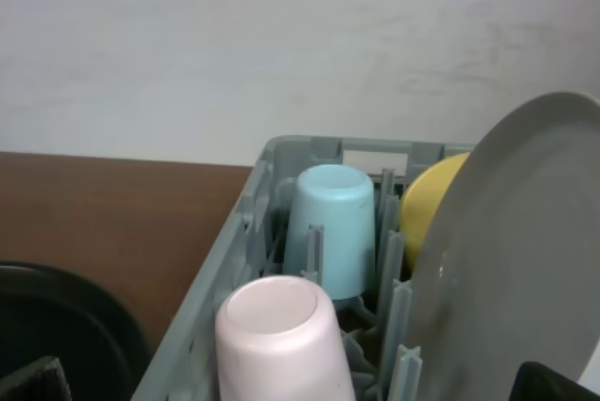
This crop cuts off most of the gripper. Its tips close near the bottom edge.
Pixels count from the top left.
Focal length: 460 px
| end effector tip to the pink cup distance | 0.107 m |
